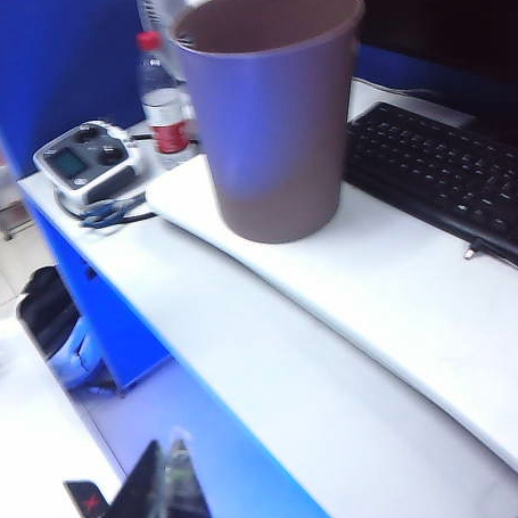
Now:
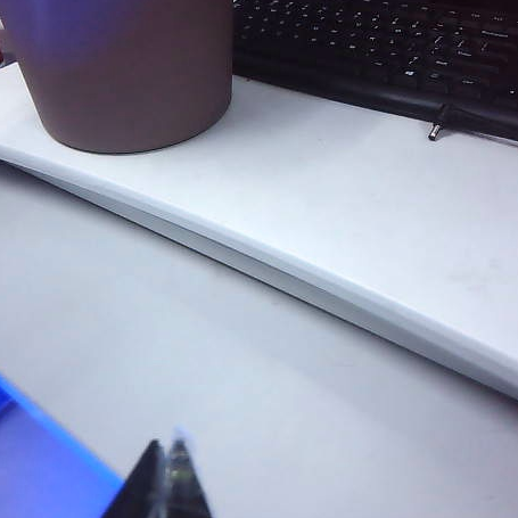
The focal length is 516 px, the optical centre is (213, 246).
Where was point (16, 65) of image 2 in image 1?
[202, 159]
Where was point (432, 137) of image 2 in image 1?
[466, 257]
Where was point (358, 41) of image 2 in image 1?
[433, 172]
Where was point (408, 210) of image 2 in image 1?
[432, 309]
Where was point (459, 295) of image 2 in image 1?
[443, 369]
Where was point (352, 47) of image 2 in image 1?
[428, 177]
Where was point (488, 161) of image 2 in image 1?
[498, 280]
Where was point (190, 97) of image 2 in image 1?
[310, 215]
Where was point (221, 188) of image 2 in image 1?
[322, 277]
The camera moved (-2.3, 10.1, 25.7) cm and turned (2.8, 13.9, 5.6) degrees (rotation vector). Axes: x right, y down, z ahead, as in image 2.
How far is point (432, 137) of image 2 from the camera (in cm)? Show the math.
Same point in image 1: (466, 257)
Lens distortion: small
With the camera's turn undone = (466, 257) rotated by (-2.8, -13.9, -5.6) degrees = (326, 263)
Disparity in y = 263 − 137 = 126 px
Pixels from centre = 263 − 246 = 17 px
Depth = (focal length × move down − pixels from centre × move ahead) / disparity = (516 × 10.1 − 17 × 25.7) / 126 = (5211.6 − 436.9) / 126 = 4774.7 / 126 = 37.9 cm
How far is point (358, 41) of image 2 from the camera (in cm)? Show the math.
Same point in image 1: (433, 172)
Lens distortion: small
With the camera's turn undone = (433, 172) rotated by (-2.8, -13.9, -5.6) degrees = (289, 188)
Disparity in y = 188 − 41 = 147 px
Pixels from centre = 188 − 246 = -58 px
Depth = (focal length × move down − pixels from centre × move ahead) / disparity = (516 × 10.1 − (-58) × 25.7) / 147 = (5211.6 − (-1490.6)) / 147 = 6702.2 / 147 = 45.6 cm
